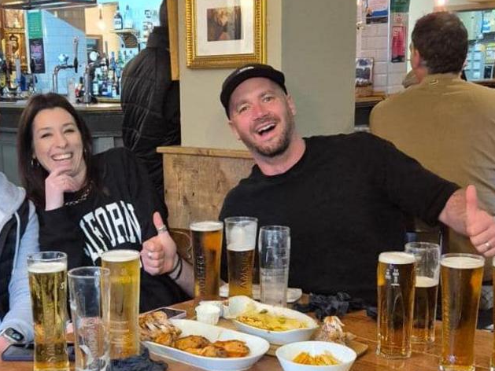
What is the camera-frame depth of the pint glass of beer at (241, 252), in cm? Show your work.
Edges: (241, 216), (241, 295)
Real size across the view ≈ 19.5 cm
Size in the image = 295 − 216 = 79 px
Focal length ≈ 740 px
Distance from the camera = focal length × real size ÷ size in the image = 740 × 19.5 ÷ 79 = 182.7 cm
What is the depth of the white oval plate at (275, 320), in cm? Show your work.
Edges: (236, 314), (312, 336)
Real size across the view ≈ 16.5 cm
Size in the image = √((312 − 236)² + (336 − 314)²) = 79 px
Distance from the camera = focal length × real size ÷ size in the image = 740 × 16.5 ÷ 79 = 154.6 cm
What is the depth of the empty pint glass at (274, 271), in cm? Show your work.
Edges: (273, 225), (273, 305)
Real size across the view ≈ 19.4 cm
Size in the image = 305 − 225 = 80 px
Distance from the camera = focal length × real size ÷ size in the image = 740 × 19.4 ÷ 80 = 179.4 cm
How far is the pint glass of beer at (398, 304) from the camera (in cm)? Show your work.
Edges: (396, 251), (396, 359)
Real size across the view ≈ 21.0 cm
Size in the image = 359 − 251 = 108 px
Distance from the camera = focal length × real size ÷ size in the image = 740 × 21.0 ÷ 108 = 143.9 cm
